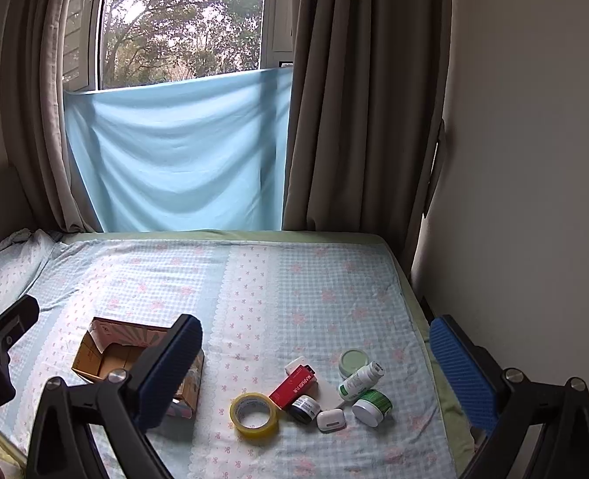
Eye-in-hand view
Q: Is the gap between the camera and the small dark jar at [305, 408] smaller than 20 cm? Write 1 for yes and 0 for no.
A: 0
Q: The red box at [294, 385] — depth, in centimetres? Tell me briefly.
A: The depth of the red box at [294, 385] is 46.8 cm.
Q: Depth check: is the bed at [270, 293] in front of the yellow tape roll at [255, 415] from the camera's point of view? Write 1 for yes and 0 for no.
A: 0
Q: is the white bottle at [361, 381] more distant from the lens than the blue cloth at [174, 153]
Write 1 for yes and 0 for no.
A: 0
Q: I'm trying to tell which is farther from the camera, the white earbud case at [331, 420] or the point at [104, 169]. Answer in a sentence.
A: Between the white earbud case at [331, 420] and the point at [104, 169], the object deeper in the scene is the point at [104, 169].
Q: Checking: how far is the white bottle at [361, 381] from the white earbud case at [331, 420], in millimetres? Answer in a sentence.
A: distance from the white bottle at [361, 381] to the white earbud case at [331, 420] is roughly 98 mm
